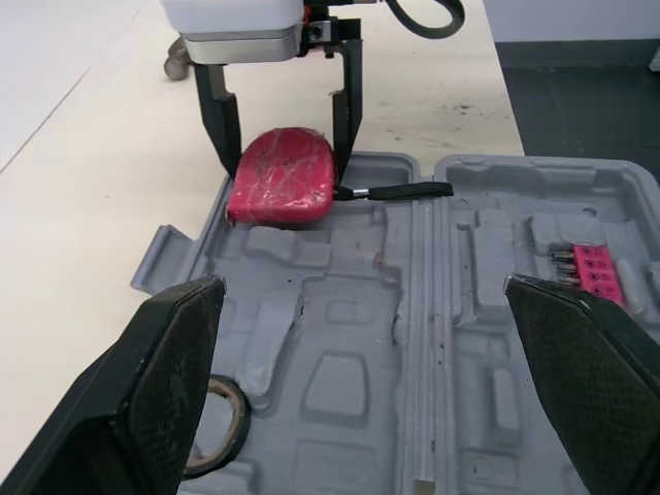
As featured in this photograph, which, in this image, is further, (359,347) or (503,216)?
(503,216)

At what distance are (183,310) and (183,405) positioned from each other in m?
0.017

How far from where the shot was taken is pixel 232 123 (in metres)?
0.237

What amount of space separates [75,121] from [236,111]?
7.89 inches

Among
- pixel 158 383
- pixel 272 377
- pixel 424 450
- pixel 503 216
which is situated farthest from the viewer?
pixel 503 216

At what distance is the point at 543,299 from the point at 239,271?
168mm

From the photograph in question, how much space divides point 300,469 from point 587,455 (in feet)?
0.405

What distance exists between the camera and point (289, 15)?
0.143 m

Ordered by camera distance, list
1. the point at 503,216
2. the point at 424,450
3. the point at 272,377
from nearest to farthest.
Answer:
the point at 424,450, the point at 272,377, the point at 503,216

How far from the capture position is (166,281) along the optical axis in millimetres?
205

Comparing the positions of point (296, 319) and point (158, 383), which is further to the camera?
point (296, 319)

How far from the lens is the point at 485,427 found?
0.167 m

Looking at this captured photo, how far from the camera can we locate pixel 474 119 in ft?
0.979

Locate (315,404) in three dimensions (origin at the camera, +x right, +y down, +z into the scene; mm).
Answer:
(-8, 69, 181)

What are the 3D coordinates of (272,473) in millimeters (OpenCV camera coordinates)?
(-25, 92, 166)

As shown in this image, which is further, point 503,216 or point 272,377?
point 503,216

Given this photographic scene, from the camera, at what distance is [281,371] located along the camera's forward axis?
0.191 meters

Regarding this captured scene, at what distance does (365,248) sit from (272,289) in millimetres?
56

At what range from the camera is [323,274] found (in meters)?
0.220

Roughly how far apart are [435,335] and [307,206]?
0.092m

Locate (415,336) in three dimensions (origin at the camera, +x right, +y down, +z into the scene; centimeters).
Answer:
(3.7, 3.9, 18.5)

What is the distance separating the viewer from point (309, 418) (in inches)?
6.99

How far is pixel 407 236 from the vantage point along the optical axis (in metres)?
0.222
